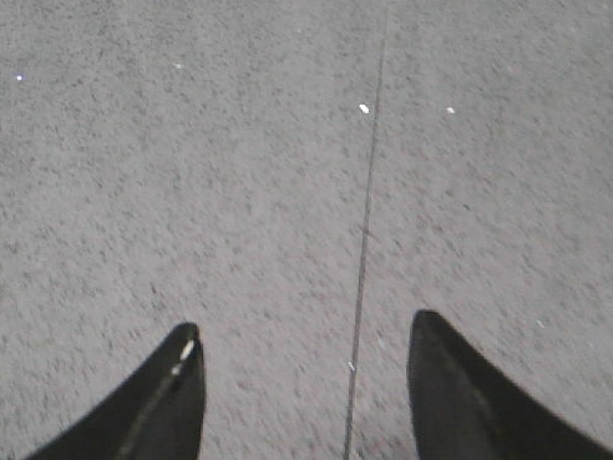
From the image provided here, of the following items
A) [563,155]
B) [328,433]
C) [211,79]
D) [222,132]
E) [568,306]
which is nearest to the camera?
[328,433]

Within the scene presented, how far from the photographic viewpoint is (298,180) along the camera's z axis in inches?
15.38

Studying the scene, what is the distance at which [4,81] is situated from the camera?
0.47 m

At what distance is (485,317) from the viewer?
0.33 meters

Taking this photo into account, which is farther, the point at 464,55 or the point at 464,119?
the point at 464,55

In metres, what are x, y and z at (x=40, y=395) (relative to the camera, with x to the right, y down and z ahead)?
(-0.138, 0.086, 0.325)

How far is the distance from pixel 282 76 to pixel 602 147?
0.721 feet

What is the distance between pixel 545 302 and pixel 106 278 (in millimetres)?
246

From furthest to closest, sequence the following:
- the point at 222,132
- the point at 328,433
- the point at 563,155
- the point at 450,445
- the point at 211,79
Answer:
the point at 211,79
the point at 222,132
the point at 563,155
the point at 328,433
the point at 450,445

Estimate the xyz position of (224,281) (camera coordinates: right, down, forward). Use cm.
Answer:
(-4.7, 2.9, 35.4)

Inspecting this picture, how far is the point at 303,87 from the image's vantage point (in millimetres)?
437

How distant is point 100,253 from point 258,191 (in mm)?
103

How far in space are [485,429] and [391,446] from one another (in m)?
0.24

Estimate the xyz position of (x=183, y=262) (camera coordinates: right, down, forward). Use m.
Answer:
(-0.072, 0.019, 0.363)

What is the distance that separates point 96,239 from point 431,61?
0.26m

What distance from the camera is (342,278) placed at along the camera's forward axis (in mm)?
349

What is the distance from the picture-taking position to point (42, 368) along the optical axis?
13.14 inches

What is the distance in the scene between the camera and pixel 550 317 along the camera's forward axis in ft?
1.07

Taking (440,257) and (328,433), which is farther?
(440,257)

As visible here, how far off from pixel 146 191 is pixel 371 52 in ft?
0.64

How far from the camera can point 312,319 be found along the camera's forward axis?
1.105ft

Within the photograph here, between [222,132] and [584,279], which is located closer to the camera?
[584,279]

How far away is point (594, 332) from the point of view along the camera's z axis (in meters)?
0.32
